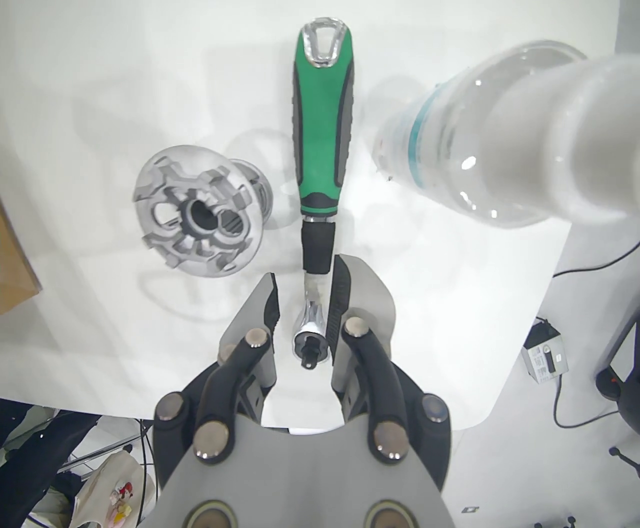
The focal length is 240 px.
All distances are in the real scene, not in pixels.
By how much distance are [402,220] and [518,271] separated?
94 mm

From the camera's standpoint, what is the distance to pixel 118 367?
0.239 metres

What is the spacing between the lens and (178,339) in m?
0.216

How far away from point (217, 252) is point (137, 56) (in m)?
0.123

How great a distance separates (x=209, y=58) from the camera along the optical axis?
124mm

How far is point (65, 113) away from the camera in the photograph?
0.461ft

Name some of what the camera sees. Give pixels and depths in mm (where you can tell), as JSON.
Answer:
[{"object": "metal gear hub", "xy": [200, 224], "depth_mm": 110}, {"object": "clear plastic bottle", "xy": [500, 151]}, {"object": "green-handled ratchet", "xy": [322, 124], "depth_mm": 111}]

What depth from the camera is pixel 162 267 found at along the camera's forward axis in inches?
7.27

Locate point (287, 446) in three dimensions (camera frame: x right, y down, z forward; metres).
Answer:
(-0.006, 0.046, 0.057)

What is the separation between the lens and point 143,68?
128 millimetres

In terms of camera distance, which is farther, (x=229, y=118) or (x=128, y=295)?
(x=128, y=295)

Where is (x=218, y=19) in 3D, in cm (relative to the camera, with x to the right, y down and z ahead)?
(-4.8, -12.1, 11.6)

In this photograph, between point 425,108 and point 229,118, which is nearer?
point 425,108

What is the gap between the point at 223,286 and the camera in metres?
0.188

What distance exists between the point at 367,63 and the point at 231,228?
10.9 cm

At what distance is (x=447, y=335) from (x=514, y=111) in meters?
0.190

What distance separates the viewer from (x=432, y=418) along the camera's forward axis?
0.065 metres

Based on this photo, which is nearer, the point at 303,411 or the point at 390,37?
the point at 390,37
